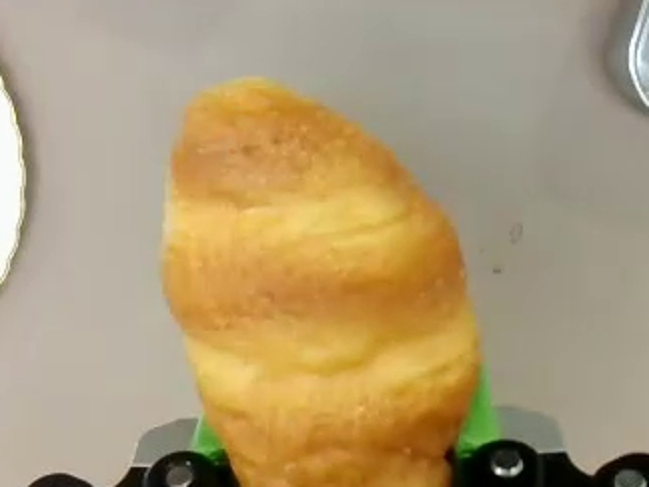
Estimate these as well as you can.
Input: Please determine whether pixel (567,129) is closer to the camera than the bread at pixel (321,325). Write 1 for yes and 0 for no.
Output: 0
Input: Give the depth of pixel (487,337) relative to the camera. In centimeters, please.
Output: It's about 39.7 centimeters away.
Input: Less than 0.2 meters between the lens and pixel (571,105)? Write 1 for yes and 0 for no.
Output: 0
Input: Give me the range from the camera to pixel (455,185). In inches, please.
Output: I'd estimate 14.8 inches.
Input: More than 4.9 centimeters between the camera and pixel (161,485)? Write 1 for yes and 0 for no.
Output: 1
